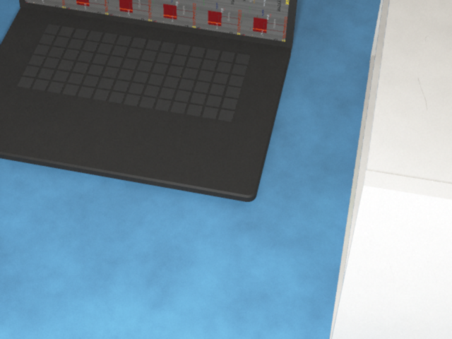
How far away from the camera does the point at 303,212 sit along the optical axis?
3.108 ft

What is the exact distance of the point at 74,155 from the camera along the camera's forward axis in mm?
981

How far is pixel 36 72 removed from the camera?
41.69 inches

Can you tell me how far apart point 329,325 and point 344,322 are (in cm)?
15.1

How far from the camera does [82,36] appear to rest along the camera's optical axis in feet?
3.60

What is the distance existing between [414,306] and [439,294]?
1.13 inches

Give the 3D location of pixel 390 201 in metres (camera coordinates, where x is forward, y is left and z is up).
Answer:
(0.578, -0.109, -0.021)

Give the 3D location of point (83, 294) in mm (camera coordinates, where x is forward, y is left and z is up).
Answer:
(884, 144, -127)

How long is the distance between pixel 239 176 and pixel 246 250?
0.09 metres

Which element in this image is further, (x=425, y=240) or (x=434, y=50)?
(x=434, y=50)

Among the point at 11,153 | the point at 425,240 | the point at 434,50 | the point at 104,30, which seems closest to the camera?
the point at 425,240

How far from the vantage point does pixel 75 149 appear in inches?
38.82

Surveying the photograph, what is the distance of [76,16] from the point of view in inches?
44.16

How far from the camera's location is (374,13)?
1144mm

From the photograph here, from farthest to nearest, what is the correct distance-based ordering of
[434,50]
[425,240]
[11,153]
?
[11,153] > [434,50] > [425,240]

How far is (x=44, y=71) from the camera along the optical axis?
106.0cm

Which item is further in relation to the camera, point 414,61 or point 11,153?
point 11,153

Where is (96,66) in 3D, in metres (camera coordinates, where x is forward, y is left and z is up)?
(1.065, 0.158, 0.126)

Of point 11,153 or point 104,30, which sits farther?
point 104,30

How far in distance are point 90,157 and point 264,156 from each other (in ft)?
0.64

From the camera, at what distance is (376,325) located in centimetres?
70.8

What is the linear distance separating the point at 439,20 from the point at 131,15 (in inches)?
20.74

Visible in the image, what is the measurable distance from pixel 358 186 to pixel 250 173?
222 mm
